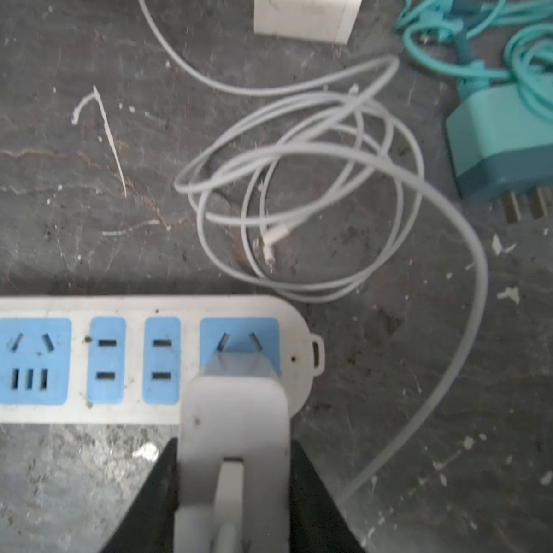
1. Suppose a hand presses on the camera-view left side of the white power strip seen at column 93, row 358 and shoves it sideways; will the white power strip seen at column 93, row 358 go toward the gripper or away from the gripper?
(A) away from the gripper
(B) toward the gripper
(B) toward the gripper
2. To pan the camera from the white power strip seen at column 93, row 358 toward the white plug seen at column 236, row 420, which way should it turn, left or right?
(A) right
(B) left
(A) right
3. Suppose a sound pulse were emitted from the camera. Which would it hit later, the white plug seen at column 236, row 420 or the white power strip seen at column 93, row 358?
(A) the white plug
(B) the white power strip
(B) the white power strip
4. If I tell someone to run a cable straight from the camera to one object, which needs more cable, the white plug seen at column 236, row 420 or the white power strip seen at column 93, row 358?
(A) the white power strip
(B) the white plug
(A) the white power strip
